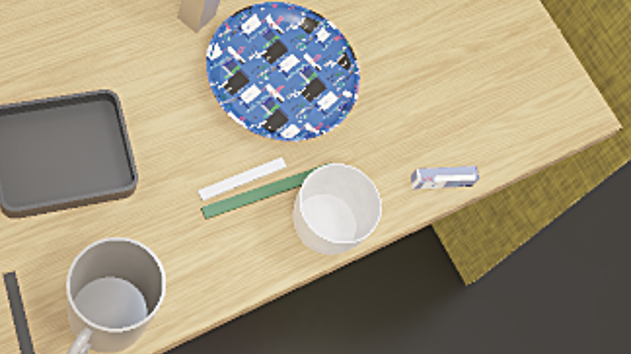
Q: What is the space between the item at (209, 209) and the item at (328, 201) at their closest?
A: ~13 mm
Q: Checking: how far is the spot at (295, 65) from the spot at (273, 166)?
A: ~129 mm
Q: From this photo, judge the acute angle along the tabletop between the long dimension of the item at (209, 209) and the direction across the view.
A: ~25 degrees
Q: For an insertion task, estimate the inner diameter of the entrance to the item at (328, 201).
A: ~84 mm
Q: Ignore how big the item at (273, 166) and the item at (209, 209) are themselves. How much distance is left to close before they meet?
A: ~7 mm
